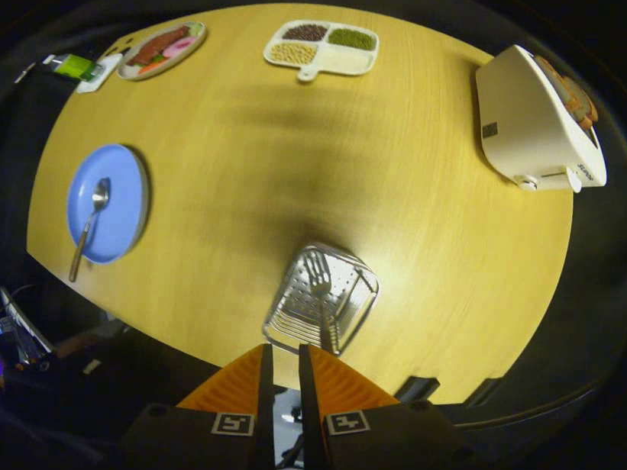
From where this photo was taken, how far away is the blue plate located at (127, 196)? That's 29.2 centimeters.
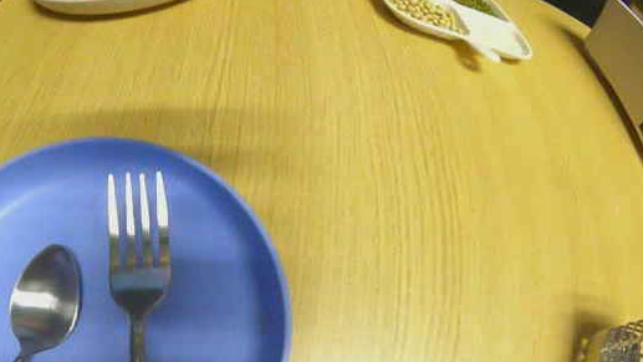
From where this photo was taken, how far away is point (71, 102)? That's 24.3 centimeters.
